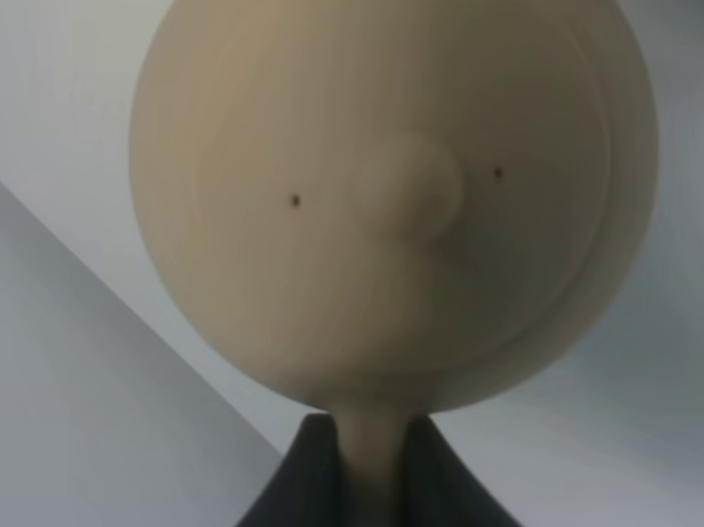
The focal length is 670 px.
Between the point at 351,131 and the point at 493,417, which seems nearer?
the point at 351,131

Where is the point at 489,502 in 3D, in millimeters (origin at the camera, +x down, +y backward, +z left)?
(32, -89, -18)

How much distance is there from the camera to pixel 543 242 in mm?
99

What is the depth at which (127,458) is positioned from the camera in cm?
32.3

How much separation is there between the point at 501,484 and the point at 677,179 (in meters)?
0.139

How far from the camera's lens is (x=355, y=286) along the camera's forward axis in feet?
0.317

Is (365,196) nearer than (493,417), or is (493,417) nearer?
(365,196)

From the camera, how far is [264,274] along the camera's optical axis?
9.9 centimetres

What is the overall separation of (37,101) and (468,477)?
0.257 metres

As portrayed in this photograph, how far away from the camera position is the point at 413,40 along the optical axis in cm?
8.9

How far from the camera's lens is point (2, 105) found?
0.301 m

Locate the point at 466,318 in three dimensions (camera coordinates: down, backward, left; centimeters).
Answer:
(0.8, -10.0, -1.7)

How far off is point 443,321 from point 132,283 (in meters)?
0.251

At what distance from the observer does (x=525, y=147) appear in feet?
0.310

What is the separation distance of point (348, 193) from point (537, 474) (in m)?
0.170

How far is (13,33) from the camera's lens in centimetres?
26.4

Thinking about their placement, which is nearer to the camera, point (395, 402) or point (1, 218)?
point (395, 402)
